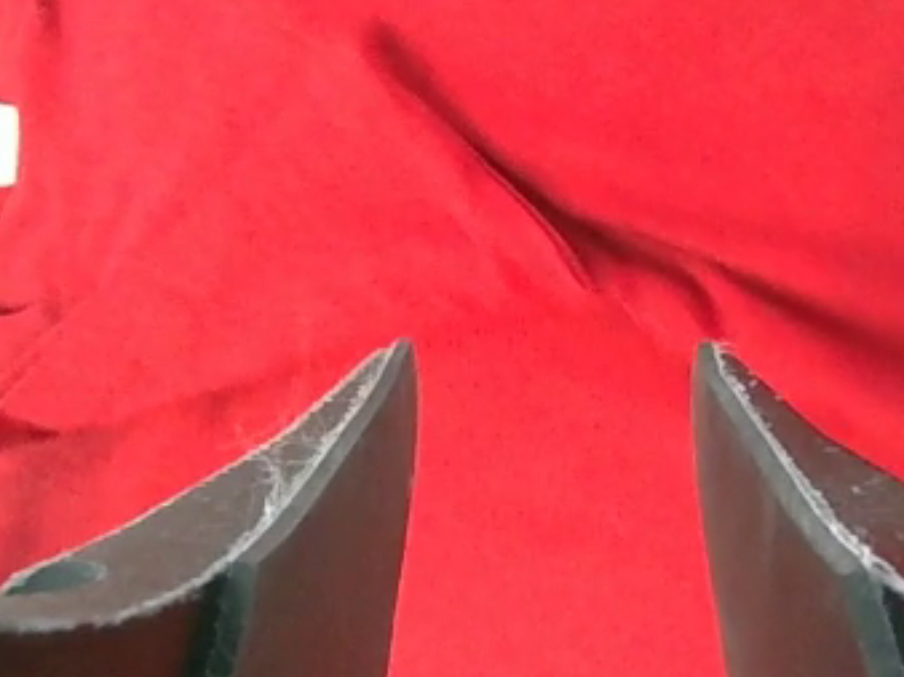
How far do the fingertips need to slide left or right to match up with the red cloth located at 544,89?
Answer: Left 0.2 centimetres
what's the forward distance to the red cloth located at 544,89 from the fingertips along the gripper's pointing direction
Answer: 11.1 centimetres
